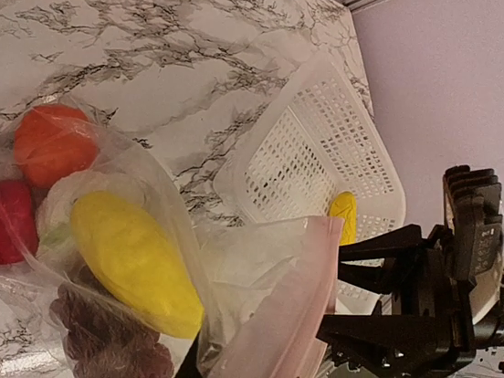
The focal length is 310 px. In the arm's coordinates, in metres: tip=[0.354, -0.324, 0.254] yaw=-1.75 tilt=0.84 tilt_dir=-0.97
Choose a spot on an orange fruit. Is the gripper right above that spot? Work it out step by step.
Orange fruit: pixel (42, 155)
Spot straight below the gripper: (89, 243)
Gap right in the image ≈ -0.053 m
Gap up in the image ≈ 0.078 m
Image right, in the arm's axes = (cos(yaw), sin(yaw)) = (cos(-1.75), sin(-1.75)) = (-0.178, -0.984)
Image up, in the arm's axes = (-sin(yaw), cos(yaw)) = (0.984, -0.178)
Move = gap right × image right + gap up × image up = -0.053 × (-0.178, -0.984) + 0.078 × (0.984, -0.178) = (0.086, 0.038) m
New position = tip + move = (0.354, -0.324) + (0.086, 0.038) = (0.440, -0.286) m
Distance to move = √(0.086² + 0.038²) = 0.094 m
Lined up (within 0.02 m)? 0.094 ≥ 0.02, so no
